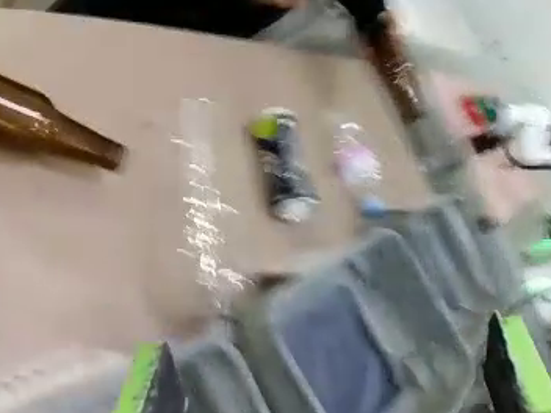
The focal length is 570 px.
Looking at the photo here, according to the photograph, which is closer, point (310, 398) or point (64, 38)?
point (310, 398)

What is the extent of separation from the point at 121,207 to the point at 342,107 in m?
0.542

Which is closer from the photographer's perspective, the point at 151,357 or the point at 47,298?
the point at 151,357

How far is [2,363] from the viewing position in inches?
14.20

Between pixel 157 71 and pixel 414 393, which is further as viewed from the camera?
pixel 414 393

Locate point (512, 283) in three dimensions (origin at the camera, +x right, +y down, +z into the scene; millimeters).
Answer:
(834, 278, 1877)

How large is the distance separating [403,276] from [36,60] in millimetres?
490

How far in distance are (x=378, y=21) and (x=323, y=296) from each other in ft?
1.908

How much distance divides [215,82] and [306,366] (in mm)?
361

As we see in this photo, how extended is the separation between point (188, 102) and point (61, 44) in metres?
0.169

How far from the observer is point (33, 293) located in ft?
1.327

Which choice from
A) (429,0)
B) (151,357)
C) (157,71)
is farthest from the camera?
(429,0)

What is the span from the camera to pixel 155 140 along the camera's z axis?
578 mm

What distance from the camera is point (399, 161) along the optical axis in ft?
3.435

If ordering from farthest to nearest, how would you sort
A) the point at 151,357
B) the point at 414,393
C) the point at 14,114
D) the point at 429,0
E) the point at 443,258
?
1. the point at 429,0
2. the point at 443,258
3. the point at 414,393
4. the point at 14,114
5. the point at 151,357

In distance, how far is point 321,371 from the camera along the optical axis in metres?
0.613

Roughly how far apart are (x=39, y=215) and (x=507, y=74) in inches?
144.05

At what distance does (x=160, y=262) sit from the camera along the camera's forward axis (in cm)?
51.4

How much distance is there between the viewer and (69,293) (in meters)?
0.428

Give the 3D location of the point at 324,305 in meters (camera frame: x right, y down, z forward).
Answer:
(0.058, 0.118, 0.668)

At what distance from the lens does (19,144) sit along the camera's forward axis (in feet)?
1.455

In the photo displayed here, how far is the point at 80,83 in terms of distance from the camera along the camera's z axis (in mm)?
526

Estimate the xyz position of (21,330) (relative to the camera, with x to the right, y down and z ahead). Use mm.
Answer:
(-187, 91, 383)
